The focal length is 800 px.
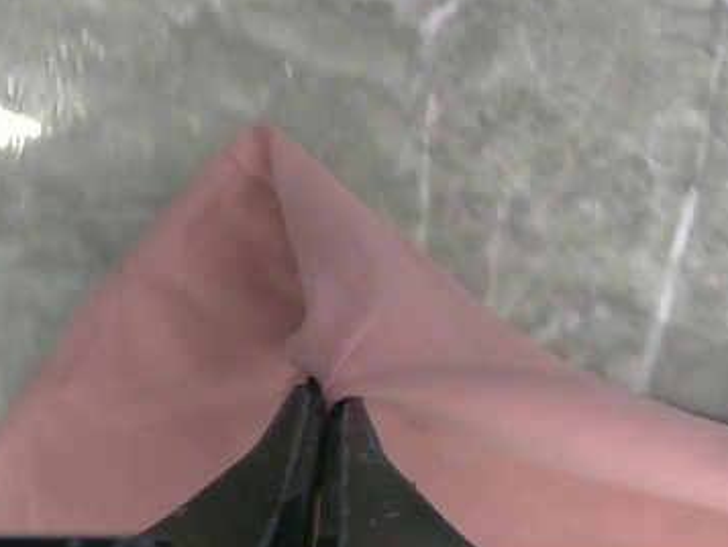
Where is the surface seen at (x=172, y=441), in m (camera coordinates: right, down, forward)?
(-0.065, 0.057, 0.267)

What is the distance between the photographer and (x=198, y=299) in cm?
26.7

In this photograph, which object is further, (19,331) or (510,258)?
(510,258)

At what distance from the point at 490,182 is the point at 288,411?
20.0 centimetres

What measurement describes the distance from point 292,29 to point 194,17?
3.3 cm

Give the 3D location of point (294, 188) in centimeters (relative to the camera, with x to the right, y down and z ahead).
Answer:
(-2.3, -2.8, 26.8)

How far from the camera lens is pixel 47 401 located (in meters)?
0.255

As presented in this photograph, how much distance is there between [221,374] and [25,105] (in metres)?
0.105

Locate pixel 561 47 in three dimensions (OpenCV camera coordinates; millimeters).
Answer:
(77, -87, 313)

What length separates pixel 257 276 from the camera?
10.71 inches

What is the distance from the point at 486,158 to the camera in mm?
307

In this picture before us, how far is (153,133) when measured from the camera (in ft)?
0.855

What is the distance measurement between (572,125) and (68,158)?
189 mm

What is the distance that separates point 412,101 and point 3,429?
17.9 centimetres

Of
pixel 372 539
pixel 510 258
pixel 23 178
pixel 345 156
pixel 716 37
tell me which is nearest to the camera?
pixel 372 539

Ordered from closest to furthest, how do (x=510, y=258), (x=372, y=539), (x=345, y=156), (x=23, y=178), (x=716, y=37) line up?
(x=372, y=539) < (x=23, y=178) < (x=345, y=156) < (x=510, y=258) < (x=716, y=37)

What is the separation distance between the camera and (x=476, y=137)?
304 millimetres

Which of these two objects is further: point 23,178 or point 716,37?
point 716,37

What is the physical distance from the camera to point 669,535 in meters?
0.348

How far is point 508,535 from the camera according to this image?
320 mm

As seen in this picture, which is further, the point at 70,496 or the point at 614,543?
the point at 614,543

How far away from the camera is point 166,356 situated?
0.265 m

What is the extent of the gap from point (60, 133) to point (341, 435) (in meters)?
0.177
